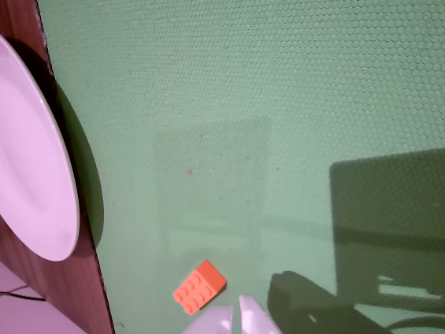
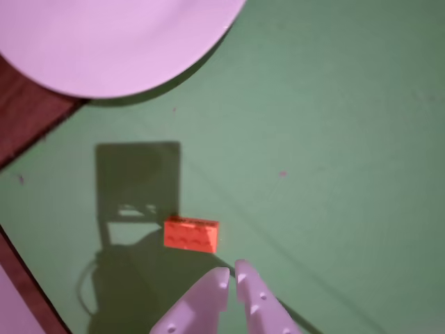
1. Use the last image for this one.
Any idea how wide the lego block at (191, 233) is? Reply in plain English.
About 2.0 cm, judging by the image.
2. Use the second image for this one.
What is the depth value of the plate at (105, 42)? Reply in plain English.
Close to 15.5 cm.
